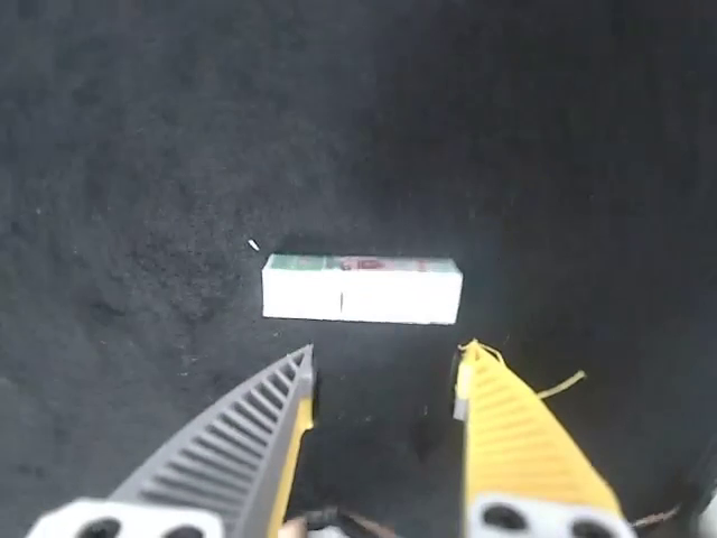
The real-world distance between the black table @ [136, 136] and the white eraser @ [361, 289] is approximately 0.115 meters.
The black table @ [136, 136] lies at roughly 0.213 meters from the camera.
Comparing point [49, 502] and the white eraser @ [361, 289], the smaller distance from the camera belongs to the white eraser @ [361, 289].
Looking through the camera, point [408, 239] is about 0.231 meters away.
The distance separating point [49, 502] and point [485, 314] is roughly 0.268 meters.
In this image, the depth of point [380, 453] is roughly 0.283 meters.
